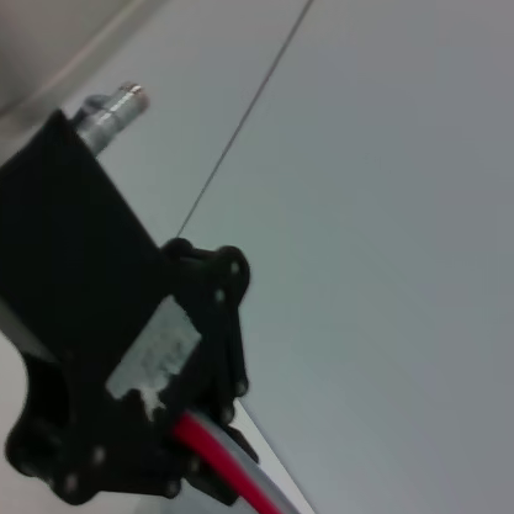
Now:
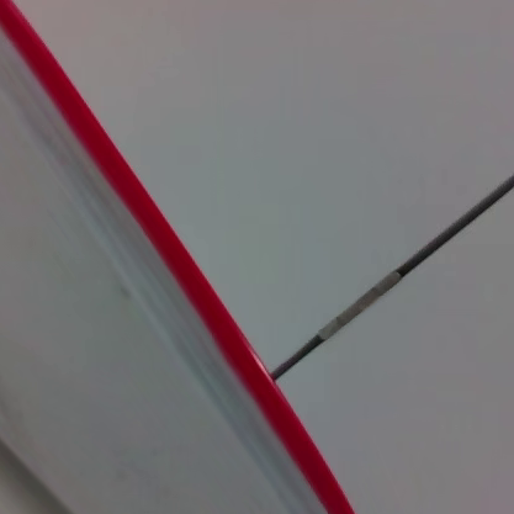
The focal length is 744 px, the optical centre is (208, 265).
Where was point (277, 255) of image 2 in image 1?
out of view
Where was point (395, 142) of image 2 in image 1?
out of view
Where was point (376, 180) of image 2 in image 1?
out of view
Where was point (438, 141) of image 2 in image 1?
out of view
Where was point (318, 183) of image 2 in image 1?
out of view
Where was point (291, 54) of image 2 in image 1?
out of view
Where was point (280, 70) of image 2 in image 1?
out of view
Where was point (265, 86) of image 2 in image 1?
out of view
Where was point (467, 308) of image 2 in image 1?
out of view
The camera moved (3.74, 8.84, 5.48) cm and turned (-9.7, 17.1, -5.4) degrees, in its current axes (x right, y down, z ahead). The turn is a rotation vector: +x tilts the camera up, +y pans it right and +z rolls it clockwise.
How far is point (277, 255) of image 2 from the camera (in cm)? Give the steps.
Same point in image 1: out of view, so can't triangulate
Estimated depth ≈ 30.2 cm
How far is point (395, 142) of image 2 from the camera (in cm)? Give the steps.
Same point in image 1: out of view, so can't triangulate
Estimated depth ≈ 28.1 cm
